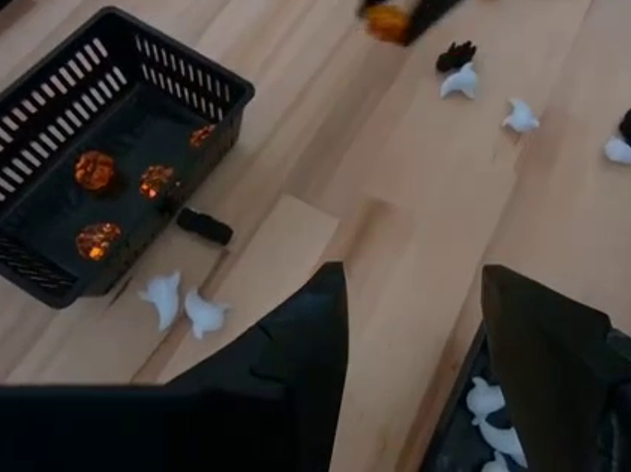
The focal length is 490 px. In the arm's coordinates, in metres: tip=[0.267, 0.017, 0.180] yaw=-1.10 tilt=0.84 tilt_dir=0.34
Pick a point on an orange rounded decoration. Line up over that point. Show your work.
Orange rounded decoration: pixel (95, 164)
Going straight down, the gripper lands at: (355, 392)
Error right in the image ~ -0.166 m
Error up in the image ~ 0.128 m
Image right, in the arm's axes = (cos(yaw), sin(yaw)) = (cos(-1.10), sin(-1.10)) = (0.454, -0.891)
Image up, in the arm's axes = (-sin(yaw), cos(yaw)) = (0.891, 0.454)
Move = error right * image right + error up * image up = -0.166 * (0.454, -0.891) + 0.128 * (0.891, 0.454) = (0.039, 0.206) m
Goal = tip + move = (0.267, 0.017) + (0.039, 0.206) = (0.306, 0.223) m
Length of the move = sqrt(0.039**2 + 0.206**2) = 0.210 m
Lined up already (within 0.02 m)? 0.210 >= 0.02, so no
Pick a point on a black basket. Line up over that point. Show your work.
Black basket: pixel (125, 90)
Going straight down, the gripper lands at: (355, 392)
Error right in the image ~ -0.164 m
Error up in the image ~ 0.190 m
Image right, in the arm's axes = (cos(yaw), sin(yaw)) = (cos(-1.10), sin(-1.10)) = (0.454, -0.891)
Image up, in the arm's axes = (-sin(yaw), cos(yaw)) = (0.891, 0.454)
Move = error right * image right + error up * image up = -0.164 * (0.454, -0.891) + 0.190 * (0.891, 0.454) = (0.095, 0.232) m
Goal = tip + move = (0.267, 0.017) + (0.095, 0.232) = (0.362, 0.249) m
Length of the move = sqrt(0.095**2 + 0.232**2) = 0.251 m
Lined up already (within 0.02 m)? 0.251 >= 0.02, so no
